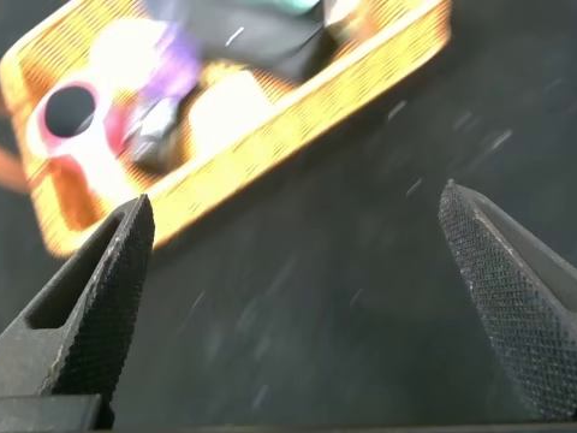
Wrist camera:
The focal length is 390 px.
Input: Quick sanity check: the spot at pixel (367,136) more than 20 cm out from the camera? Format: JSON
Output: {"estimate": true}
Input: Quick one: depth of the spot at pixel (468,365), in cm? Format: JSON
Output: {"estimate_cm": 27.6}
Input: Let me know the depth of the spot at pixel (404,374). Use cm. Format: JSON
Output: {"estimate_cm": 28.3}
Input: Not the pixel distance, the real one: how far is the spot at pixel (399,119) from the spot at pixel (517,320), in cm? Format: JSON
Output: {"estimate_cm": 29.8}
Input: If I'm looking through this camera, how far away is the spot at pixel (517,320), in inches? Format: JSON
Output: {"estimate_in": 3.5}
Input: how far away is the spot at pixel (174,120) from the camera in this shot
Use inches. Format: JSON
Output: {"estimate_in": 15.0}
